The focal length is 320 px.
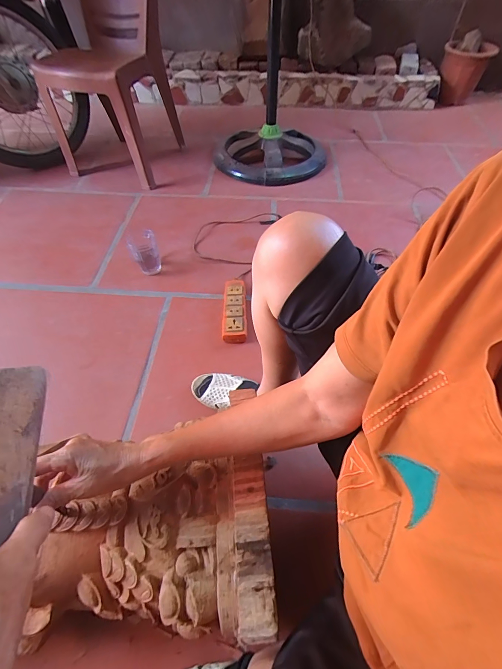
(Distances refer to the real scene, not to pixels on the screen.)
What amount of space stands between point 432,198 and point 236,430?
1.206 metres

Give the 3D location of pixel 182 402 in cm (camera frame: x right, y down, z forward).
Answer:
(-15.6, 15.6, 73.9)

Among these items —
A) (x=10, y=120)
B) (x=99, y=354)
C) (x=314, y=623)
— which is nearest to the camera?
(x=314, y=623)

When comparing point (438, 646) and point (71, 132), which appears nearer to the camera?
point (438, 646)

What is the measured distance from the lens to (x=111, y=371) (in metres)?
0.779

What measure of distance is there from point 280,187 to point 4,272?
3.271ft

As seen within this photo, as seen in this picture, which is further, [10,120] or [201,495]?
[10,120]

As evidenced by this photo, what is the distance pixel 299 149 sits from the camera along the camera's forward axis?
1.370 meters

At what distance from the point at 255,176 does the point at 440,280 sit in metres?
1.215

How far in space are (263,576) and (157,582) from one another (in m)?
0.131

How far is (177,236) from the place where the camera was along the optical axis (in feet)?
3.569

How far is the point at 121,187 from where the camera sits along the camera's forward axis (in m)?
1.304

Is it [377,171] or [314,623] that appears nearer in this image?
[314,623]

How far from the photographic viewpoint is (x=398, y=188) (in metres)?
1.270

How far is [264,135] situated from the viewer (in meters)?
1.330

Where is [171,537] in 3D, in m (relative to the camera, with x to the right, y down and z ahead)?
(-0.098, 0.252, 0.400)

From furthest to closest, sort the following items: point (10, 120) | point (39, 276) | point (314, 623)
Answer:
point (10, 120) → point (39, 276) → point (314, 623)

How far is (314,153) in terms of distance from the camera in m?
1.350

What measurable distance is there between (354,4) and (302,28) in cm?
25.2

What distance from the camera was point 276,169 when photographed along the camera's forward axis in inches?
50.42

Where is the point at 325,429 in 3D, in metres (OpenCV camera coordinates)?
(0.085, 0.109, 0.370)

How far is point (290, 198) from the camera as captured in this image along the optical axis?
121.0 centimetres

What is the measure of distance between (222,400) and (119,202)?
0.968 m
